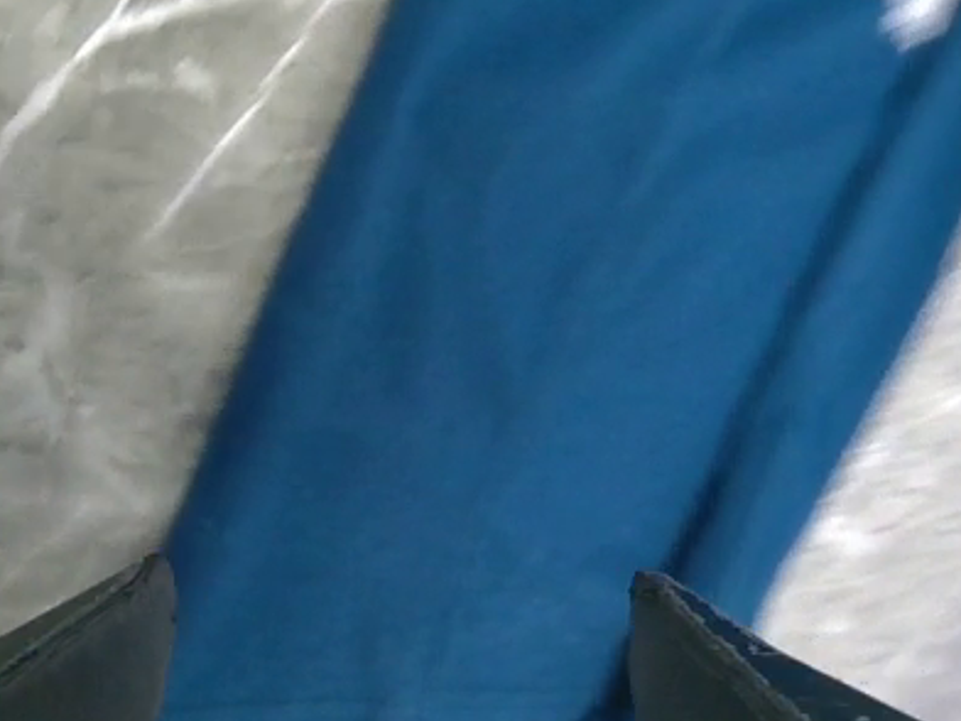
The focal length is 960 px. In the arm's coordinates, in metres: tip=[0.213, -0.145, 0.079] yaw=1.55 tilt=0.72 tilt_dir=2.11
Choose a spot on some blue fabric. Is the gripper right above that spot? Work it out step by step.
Blue fabric: at (604, 283)
Where the gripper would land: (192, 407)
Error right in the image ≈ 0.114 m
Error up in the image ≈ 0.006 m
Image right, in the arm's axes = (cos(yaw), sin(yaw)) = (cos(1.55), sin(1.55)) = (0.021, 1.000)
Image up, in the arm's axes = (-sin(yaw), cos(yaw)) = (-1.000, 0.021)
Move = error right * image right + error up * image up = 0.114 * (0.021, 1.000) + 0.006 * (-1.000, 0.021) = (-0.004, 0.114) m
Target = tip + move = (0.213, -0.145) + (-0.004, 0.114) = (0.209, -0.031) m
Length of the move = sqrt((-0.004)^2 + 0.114^2) = 0.114 m
Lined up (within 0.02 m)? 0.114 >= 0.02, so no
